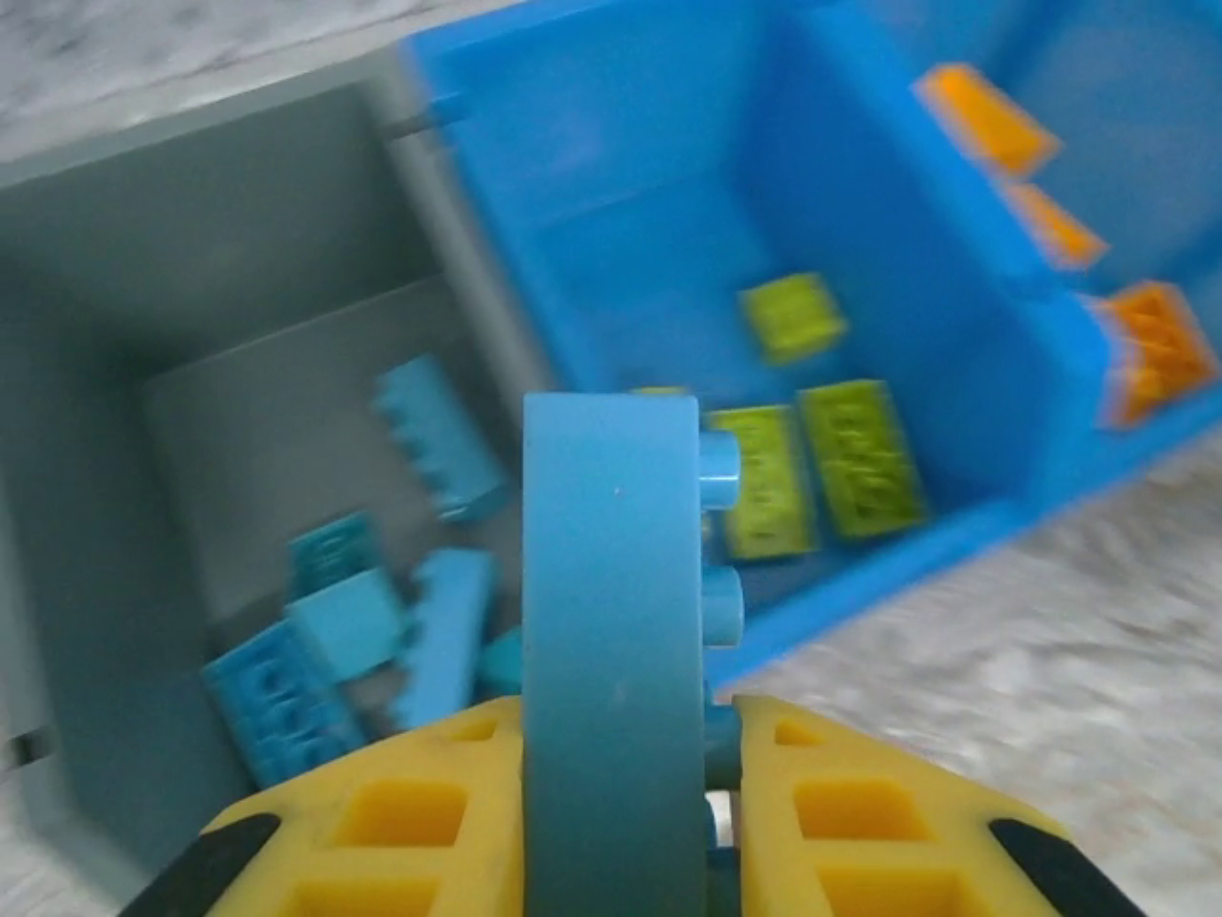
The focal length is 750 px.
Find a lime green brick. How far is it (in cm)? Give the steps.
Location: (858, 449)
Edges: (840, 384), (885, 534)
Size in the image = √((885 - 840)² + (534 - 384)²) = 157 px
Actual size ≈ 6.5 cm
Distance from the camera = focal length · actual size / size in the image = 750 · 6.5 / 157 = 31.1 cm
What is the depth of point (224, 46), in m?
0.396
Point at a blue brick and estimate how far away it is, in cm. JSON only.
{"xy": [608, 574], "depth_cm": 7.6}
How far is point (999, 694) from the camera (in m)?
0.301
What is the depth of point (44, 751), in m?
0.171
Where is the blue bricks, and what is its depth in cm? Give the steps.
Location: (287, 688)
Edges: (231, 728), (326, 680)
Size in the image = √((326 - 231)² + (728 - 680)²) = 106 px
Actual size ≈ 3.5 cm
Distance from the camera = focal length · actual size / size in the image = 750 · 3.5 / 106 = 24.8 cm
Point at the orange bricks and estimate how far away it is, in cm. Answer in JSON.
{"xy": [1146, 344], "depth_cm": 32.7}
